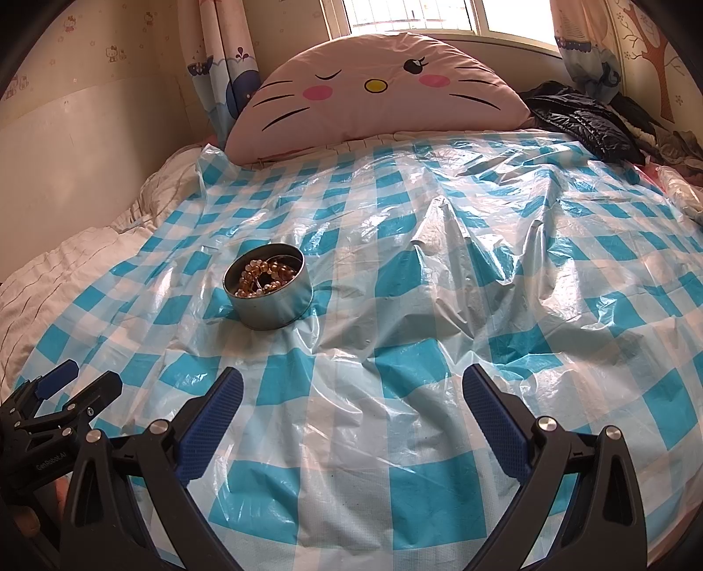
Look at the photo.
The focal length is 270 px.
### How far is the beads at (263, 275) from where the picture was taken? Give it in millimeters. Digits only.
302

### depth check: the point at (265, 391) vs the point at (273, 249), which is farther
point at (273, 249)

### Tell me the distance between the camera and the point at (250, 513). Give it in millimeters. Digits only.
118

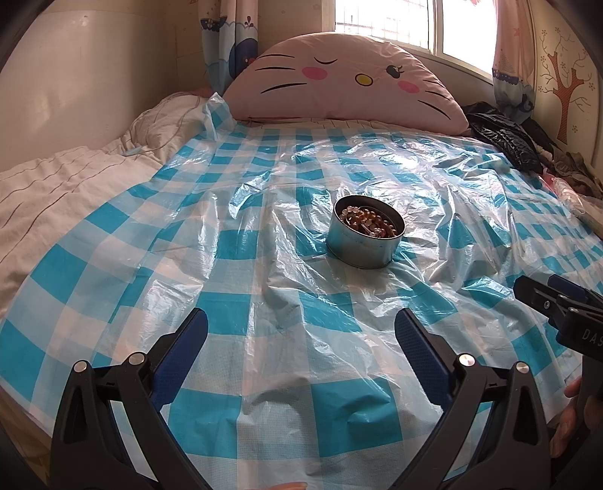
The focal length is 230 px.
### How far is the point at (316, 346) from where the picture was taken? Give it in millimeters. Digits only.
169

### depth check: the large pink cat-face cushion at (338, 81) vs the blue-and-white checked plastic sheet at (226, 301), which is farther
large pink cat-face cushion

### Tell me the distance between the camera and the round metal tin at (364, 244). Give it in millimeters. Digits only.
259

